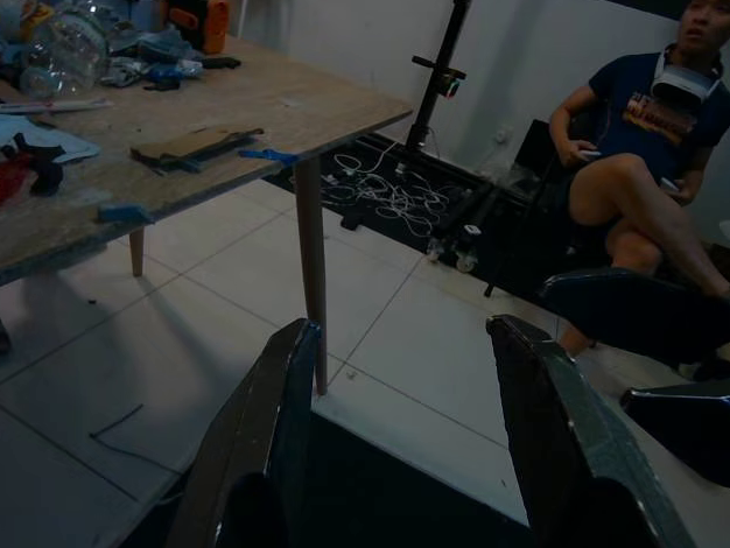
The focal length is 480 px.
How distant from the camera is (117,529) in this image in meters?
0.777

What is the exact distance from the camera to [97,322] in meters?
1.088

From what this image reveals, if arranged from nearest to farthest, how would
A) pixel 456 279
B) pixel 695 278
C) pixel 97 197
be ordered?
pixel 97 197 → pixel 695 278 → pixel 456 279

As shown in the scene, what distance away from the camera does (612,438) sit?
6.9 centimetres

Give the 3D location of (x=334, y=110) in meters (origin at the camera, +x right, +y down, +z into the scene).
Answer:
(-0.046, -0.249, 0.721)

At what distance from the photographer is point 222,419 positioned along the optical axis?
0.077m

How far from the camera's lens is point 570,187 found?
1.355 m

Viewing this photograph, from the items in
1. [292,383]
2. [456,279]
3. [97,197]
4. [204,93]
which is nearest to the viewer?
[292,383]

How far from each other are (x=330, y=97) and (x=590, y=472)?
778 millimetres

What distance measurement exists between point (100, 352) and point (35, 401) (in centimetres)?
15.1

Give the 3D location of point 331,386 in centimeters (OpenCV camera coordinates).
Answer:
(-7.7, 26.3, 112.2)

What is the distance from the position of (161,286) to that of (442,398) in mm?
777

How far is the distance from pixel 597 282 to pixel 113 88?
59.8 centimetres

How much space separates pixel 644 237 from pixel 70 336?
1.351m

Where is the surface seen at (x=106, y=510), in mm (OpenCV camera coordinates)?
(-430, 393, 796)

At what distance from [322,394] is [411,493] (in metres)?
0.289

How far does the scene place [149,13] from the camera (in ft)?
2.360

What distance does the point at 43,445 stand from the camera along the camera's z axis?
0.850 m

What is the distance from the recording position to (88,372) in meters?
0.980

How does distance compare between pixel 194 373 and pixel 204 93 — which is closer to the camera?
pixel 204 93

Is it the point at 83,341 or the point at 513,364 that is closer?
the point at 513,364

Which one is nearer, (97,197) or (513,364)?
(513,364)

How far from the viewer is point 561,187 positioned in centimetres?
143.0
